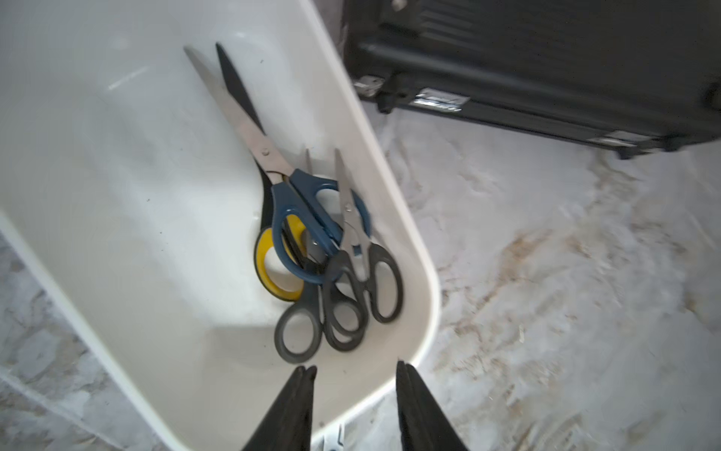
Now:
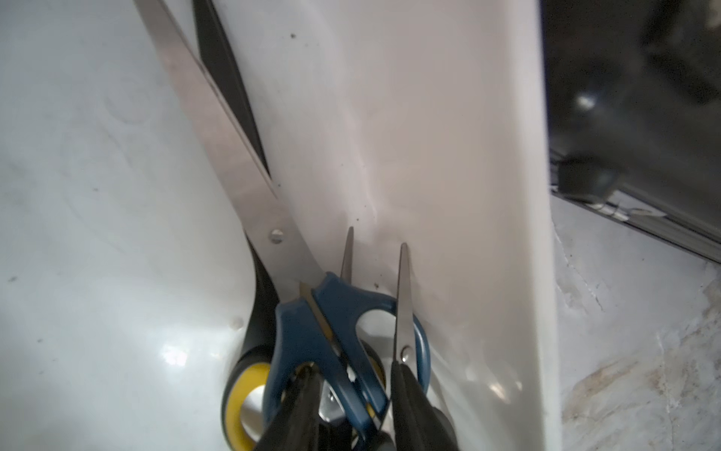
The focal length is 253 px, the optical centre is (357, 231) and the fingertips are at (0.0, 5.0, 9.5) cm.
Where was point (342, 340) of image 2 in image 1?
[310, 203]
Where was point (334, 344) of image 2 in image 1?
[306, 205]
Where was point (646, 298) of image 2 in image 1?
[535, 179]
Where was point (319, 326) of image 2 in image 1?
[295, 195]
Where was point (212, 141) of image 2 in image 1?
[230, 115]
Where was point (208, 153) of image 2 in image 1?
[229, 122]
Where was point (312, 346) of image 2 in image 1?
[293, 205]
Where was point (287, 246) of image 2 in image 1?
[271, 156]
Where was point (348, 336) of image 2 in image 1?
[313, 201]
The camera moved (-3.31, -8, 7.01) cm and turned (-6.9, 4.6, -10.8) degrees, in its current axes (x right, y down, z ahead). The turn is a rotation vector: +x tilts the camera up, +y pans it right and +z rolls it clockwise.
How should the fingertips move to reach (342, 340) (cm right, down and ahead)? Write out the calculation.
Match in image 1: (310, 203)
Lens distortion: small
With the camera's turn undone = (310, 203) rotated by (6.9, -4.6, 10.8) degrees = (297, 160)
Parallax in y = 160 − 340 = -180 px
Pixels from centre = 160 − 231 = -71 px
Depth = (focal length × move down − pixels from centre × move ahead) ÷ parallax = (253 × (-8) − (-71) × 7.01) ÷ (-180) = (-2024 − (-497.71)) ÷ (-180) = -1526.29 ÷ (-180) = 8.5 cm
Right of the camera ≈ -0.5 cm
Down from the camera ≈ 3.4 cm
From the fingertips = (right, down, depth) − fingertips = (-0.5, 3.4, 8.5) − (0.0, 5.0, 9.5) = (-0.5, -1.6, -1.0) cm
Between the fingers? no
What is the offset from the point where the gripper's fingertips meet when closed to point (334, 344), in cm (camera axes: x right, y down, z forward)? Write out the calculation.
Match in image 1: (306, 205)
Lens distortion: small
With the camera's turn undone = (306, 205) rotated by (6.9, -4.6, 10.8) degrees = (292, 161)
Parallax in y = 161 − 344 = -183 px
Pixels from centre = 161 − 231 = -70 px
Depth = (focal length × move down − pixels from centre × move ahead) ÷ parallax = (253 × (-8) − (-70) × 7.01) ÷ (-183) = (-2024 − (-490.7)) ÷ (-183) = -1533.3 ÷ (-183) = 8.4 cm
Right of the camera ≈ -0.7 cm
Down from the camera ≈ 3.5 cm
From the fingertips = (right, down, depth) − fingertips = (-0.7, 3.5, 8.4) − (0.0, 5.0, 9.5) = (-0.7, -1.5, -1.1) cm
Between the fingers? no
